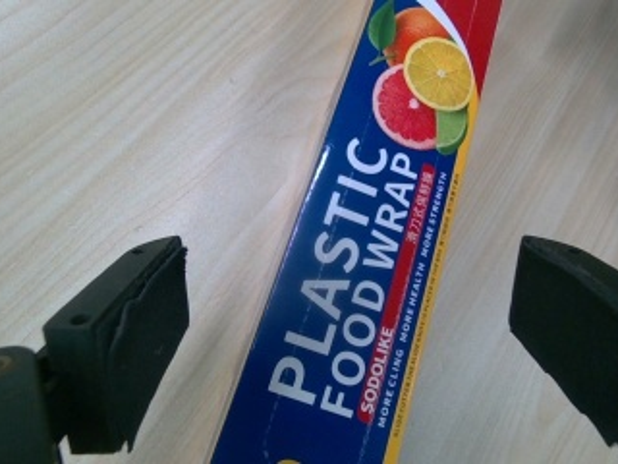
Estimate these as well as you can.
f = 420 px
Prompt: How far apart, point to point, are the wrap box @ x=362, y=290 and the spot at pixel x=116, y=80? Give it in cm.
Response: Estimated: 13.8 cm.

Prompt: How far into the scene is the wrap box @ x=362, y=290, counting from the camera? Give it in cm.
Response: That's 13.4 cm.

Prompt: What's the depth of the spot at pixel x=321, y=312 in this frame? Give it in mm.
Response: It's 130 mm away.

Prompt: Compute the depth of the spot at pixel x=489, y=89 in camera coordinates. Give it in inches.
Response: The depth is 8.8 in.

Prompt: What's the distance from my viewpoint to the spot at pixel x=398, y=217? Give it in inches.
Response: It's about 5.6 in away.

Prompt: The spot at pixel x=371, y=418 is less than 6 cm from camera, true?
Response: No

